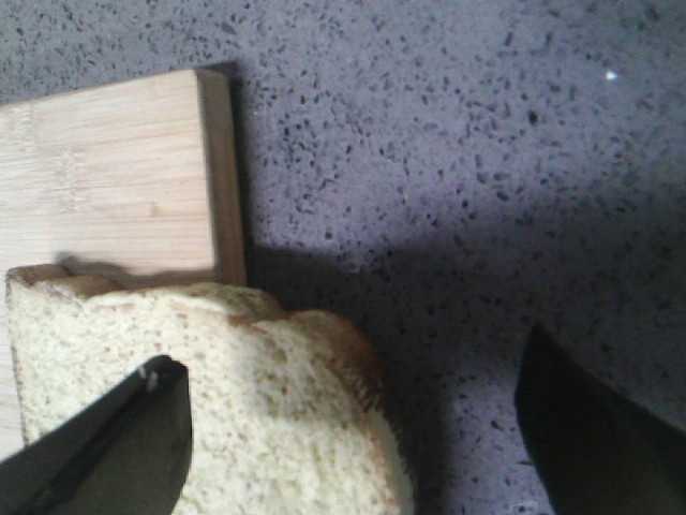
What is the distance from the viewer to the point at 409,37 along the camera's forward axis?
151 mm

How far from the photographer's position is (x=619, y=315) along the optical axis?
0.135 metres

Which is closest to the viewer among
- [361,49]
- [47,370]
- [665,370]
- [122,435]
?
[122,435]

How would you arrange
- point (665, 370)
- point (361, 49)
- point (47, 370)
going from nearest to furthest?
point (665, 370), point (361, 49), point (47, 370)

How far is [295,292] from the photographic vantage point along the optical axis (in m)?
0.176

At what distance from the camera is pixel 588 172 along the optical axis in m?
0.135

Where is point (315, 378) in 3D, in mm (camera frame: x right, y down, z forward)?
(-6, 34, 137)

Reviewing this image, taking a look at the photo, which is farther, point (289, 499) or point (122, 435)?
point (289, 499)

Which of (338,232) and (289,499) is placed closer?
(289,499)

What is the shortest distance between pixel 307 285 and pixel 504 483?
8.2 cm

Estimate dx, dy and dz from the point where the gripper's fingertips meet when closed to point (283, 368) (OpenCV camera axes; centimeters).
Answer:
(-1.8, 0.1, 2.4)

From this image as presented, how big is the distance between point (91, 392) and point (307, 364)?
88 mm

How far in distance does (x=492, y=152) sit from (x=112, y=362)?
0.443 ft

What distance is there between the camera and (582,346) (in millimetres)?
140

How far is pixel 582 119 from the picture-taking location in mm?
134

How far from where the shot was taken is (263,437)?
0.146 metres

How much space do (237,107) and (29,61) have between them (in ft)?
0.340

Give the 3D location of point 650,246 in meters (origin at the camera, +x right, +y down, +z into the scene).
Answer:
(0.076, 0.000, 0.131)

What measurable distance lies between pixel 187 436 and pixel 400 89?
0.353 ft

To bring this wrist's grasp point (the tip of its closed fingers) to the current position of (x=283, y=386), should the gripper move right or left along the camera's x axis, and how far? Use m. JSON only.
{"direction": "left", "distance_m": 0.018}

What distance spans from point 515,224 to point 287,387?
75 mm

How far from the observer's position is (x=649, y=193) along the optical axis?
130 millimetres

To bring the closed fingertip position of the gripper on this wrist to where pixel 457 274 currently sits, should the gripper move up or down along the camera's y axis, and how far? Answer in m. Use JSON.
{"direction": "up", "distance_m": 0.024}

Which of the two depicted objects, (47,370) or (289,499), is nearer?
(289,499)

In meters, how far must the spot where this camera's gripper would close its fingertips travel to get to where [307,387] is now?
0.025

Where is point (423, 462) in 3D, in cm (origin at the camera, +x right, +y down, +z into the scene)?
(2.6, 6.7, 16.3)

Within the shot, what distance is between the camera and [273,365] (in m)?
0.142
